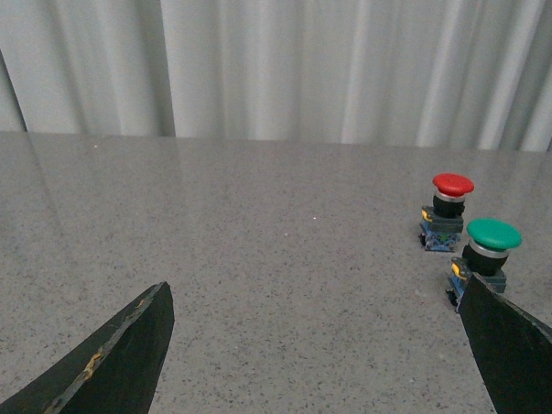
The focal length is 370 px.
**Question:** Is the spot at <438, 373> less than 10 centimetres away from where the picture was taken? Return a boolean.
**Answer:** False

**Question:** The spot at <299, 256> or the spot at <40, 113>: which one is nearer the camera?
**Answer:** The spot at <299, 256>.

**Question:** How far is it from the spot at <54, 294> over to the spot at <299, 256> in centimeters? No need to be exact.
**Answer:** 23 centimetres.

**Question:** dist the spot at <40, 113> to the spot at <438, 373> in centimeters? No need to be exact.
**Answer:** 79 centimetres.

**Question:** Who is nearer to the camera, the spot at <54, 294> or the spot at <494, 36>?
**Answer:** The spot at <54, 294>.

